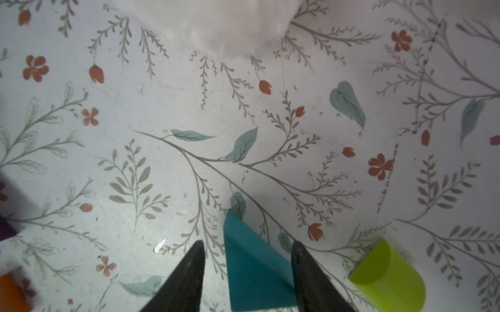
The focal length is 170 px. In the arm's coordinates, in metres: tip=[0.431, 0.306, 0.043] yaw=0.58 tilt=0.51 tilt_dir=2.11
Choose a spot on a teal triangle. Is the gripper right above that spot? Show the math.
Teal triangle: at (251, 270)
Spot straight below the gripper: (248, 235)
Offset right in the image: about 0.001 m
Offset up in the image: about -0.006 m
Image right, in the arm's axes = (cos(yaw), sin(yaw)) = (cos(0.58), sin(0.58)) = (0.836, 0.548)
Image up, in the arm's axes = (-sin(yaw), cos(yaw)) = (-0.548, 0.836)
Move = offset right * image right + offset up * image up = 0.001 * (0.836, 0.548) + (-0.006) * (-0.548, 0.836) = (0.004, -0.004) m
Target = tip + move = (0.431, 0.306) + (0.004, -0.004) = (0.435, 0.302) m
Length of the move = sqrt(0.004^2 + (-0.004)^2) = 0.006 m
Lined up (within 0.02 m)? 0.006 < 0.02, so yes
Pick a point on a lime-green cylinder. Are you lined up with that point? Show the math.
Lime-green cylinder: at (390, 278)
Spot straight below the gripper: (248, 235)
Offset right in the image: about 0.084 m
Offset up in the image: about -0.018 m
Image right, in the arm's axes = (cos(yaw), sin(yaw)) = (cos(0.58), sin(0.58)) = (0.836, 0.548)
Image up, in the arm's axes = (-sin(yaw), cos(yaw)) = (-0.548, 0.836)
Move = offset right * image right + offset up * image up = 0.084 * (0.836, 0.548) + (-0.018) * (-0.548, 0.836) = (0.080, 0.031) m
Target = tip + move = (0.431, 0.306) + (0.080, 0.031) = (0.511, 0.337) m
Length of the move = sqrt(0.080^2 + 0.031^2) = 0.086 m
Lined up (within 0.02 m)? 0.086 >= 0.02, so no
